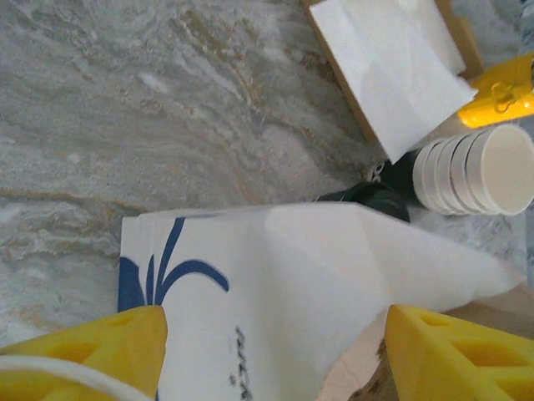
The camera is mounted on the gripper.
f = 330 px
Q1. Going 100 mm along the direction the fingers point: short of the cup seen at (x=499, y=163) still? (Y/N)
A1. Y

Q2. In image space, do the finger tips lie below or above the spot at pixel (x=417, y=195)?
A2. below

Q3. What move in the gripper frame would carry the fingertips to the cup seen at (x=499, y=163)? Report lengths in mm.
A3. right 214, down 29, forward 228

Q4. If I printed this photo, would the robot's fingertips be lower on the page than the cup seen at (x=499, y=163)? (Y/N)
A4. Y

